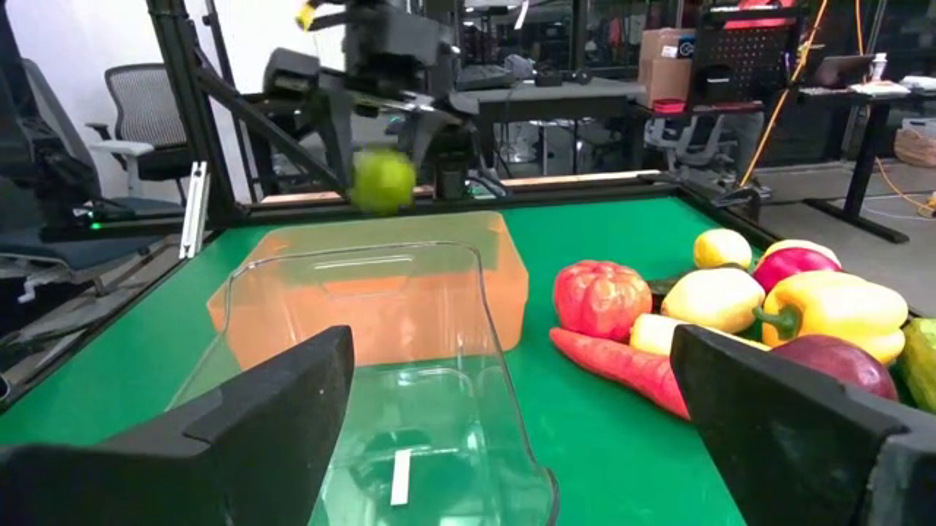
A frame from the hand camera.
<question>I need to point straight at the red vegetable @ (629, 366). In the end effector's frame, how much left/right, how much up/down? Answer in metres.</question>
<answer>right: 0.097 metres, down: 0.130 metres</answer>
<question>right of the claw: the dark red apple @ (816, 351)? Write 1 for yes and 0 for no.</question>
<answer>1</answer>
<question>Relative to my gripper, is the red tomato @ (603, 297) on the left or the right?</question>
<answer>right</answer>
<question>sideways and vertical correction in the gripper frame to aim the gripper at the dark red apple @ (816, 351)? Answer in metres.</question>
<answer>right: 0.194 metres, down: 0.094 metres</answer>
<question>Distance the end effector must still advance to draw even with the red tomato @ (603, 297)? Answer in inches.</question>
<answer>about 9.8 inches</answer>
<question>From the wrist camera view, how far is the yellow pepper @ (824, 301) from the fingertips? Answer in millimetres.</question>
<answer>about 315 millimetres</answer>
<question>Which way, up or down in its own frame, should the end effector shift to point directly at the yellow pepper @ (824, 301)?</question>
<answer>down</answer>
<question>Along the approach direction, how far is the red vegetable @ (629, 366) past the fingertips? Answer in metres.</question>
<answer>about 0.195 metres</answer>
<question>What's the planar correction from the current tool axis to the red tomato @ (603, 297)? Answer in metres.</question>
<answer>right: 0.088 metres, down: 0.101 metres</answer>
